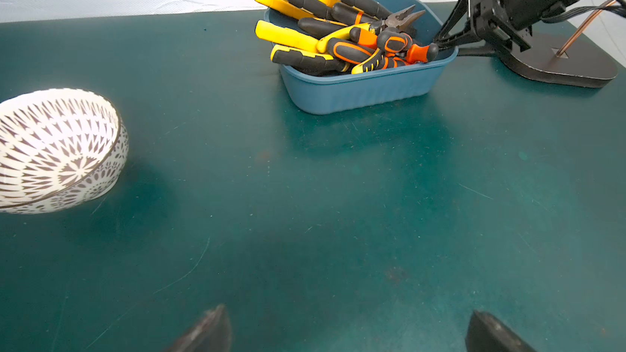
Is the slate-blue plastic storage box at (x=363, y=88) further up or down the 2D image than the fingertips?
up
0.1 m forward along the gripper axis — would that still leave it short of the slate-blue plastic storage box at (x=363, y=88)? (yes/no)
yes
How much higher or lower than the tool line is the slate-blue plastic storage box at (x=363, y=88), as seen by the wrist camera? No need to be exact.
up: 0.05 m
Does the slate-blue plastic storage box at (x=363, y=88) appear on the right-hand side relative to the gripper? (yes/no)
yes
